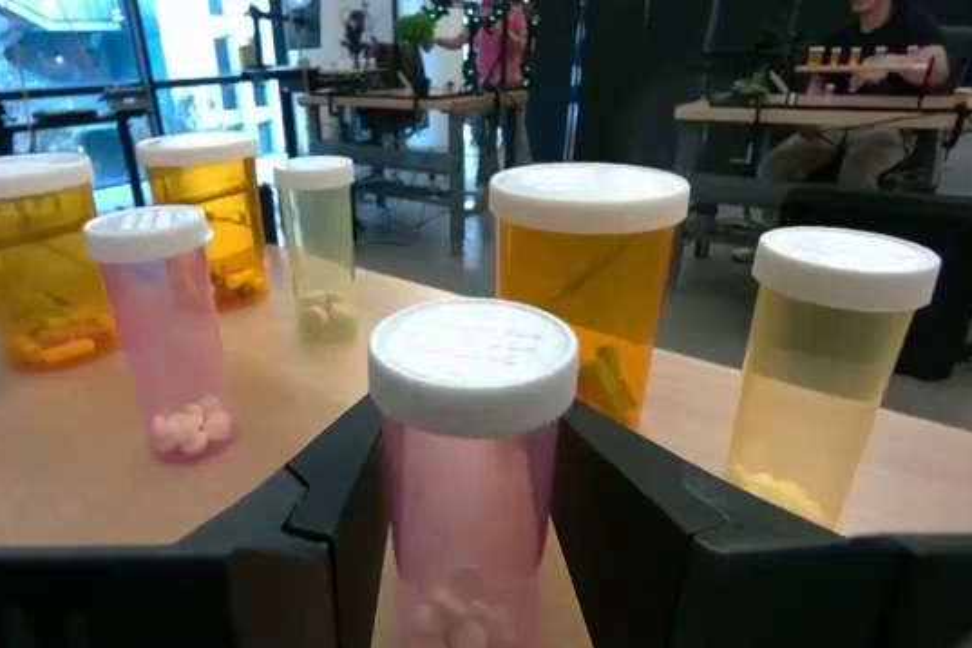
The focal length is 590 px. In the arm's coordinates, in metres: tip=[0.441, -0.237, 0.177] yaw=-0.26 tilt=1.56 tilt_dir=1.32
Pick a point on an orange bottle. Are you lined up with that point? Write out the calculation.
Orange bottle: at (589, 272)
Where the gripper would land, going straight down: (476, 560)
Gap right in the image ≈ 0.026 m
Gap up in the image ≈ 0.029 m
Image right, in the arm's axes = (cos(yaw), sin(yaw)) = (cos(-0.26), sin(-0.26)) = (0.966, -0.257)
Image up, in the arm's axes = (-sin(yaw), cos(yaw)) = (0.257, 0.966)
Move = gap right * image right + gap up * image up = 0.026 * (0.966, -0.257) + 0.029 * (0.257, 0.966) = (0.033, 0.021) m
Goal = tip + move = (0.441, -0.237) + (0.033, 0.021) = (0.474, -0.216) m
Distance to move = sqrt(0.033^2 + 0.021^2) = 0.039 m
Lined up (within 0.02 m)? 0.039 >= 0.02, so no
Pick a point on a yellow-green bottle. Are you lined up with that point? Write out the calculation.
Yellow-green bottle: at (833, 370)
Where the gripper would land, going straight down: (476, 560)
Gap right in the image ≈ 0.064 m
Gap up in the image ≈ 0.000 m
Image right, in the arm's axes = (cos(yaw), sin(yaw)) = (cos(-0.26), sin(-0.26)) = (0.966, -0.257)
Image up, in the arm's axes = (-sin(yaw), cos(yaw)) = (0.257, 0.966)
Move = gap right * image right + gap up * image up = 0.064 * (0.966, -0.257) + 0.000 * (0.257, 0.966) = (0.062, -0.016) m
Goal = tip + move = (0.441, -0.237) + (0.062, -0.016) = (0.503, -0.253) m
Distance to move = sqrt(0.062^2 + (-0.016)^2) = 0.064 m
Lined up (within 0.02 m)? 0.064 >= 0.02, so no
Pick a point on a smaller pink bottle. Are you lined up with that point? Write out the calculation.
Smaller pink bottle: at (174, 326)
Where the gripper would land, going straight down: (476, 560)
Gap right in the image ≈ -0.068 m
Gap up in the image ≈ 0.035 m
Image right, in the arm's axes = (cos(yaw), sin(yaw)) = (cos(-0.26), sin(-0.26)) = (0.966, -0.257)
Image up, in the arm's axes = (-sin(yaw), cos(yaw)) = (0.257, 0.966)
Move = gap right * image right + gap up * image up = -0.068 * (0.966, -0.257) + 0.035 * (0.257, 0.966) = (-0.057, 0.051) m
Goal = tip + move = (0.441, -0.237) + (-0.057, 0.051) = (0.384, -0.186) m
Distance to move = sqrt((-0.057)^2 + 0.051^2) = 0.076 m
Lined up (within 0.02 m)? 0.076 >= 0.02, so no
